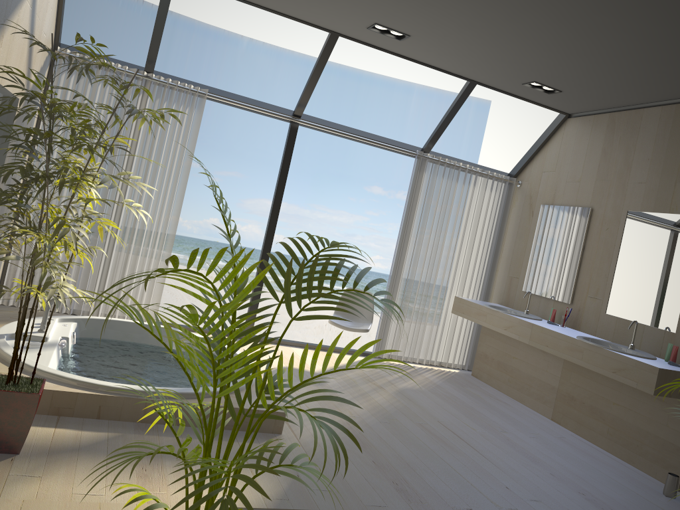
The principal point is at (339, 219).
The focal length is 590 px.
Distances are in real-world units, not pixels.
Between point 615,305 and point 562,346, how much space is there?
26.2 inches

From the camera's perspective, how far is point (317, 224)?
16003 millimetres

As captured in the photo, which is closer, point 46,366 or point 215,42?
point 46,366

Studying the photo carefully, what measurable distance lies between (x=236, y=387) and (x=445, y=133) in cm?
1533

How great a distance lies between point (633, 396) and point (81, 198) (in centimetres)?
394

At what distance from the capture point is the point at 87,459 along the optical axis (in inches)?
98.5

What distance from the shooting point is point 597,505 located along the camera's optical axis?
327cm

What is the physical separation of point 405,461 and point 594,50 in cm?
294

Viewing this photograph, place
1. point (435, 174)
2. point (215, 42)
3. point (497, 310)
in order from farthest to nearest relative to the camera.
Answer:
1. point (215, 42)
2. point (435, 174)
3. point (497, 310)

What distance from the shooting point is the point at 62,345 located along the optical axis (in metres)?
3.63

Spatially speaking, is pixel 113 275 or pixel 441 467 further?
pixel 113 275

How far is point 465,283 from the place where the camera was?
6.10 metres

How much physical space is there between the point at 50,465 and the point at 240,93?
1381 centimetres

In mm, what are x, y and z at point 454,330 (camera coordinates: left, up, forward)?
(-1176, -1135, 6033)

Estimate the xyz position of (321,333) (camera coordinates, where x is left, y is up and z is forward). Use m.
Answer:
(0.52, -3.11, 16.07)

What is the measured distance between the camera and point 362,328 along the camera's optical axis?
5066 millimetres

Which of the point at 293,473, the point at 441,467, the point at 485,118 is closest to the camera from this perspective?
the point at 293,473

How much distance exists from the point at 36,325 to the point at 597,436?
13.5ft

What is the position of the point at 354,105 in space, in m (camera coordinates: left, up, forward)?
(-0.39, 3.13, 16.08)

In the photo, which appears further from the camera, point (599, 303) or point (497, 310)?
point (497, 310)

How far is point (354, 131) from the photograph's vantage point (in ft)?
18.6

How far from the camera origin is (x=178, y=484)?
2.47 m

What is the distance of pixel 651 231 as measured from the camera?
4591 millimetres
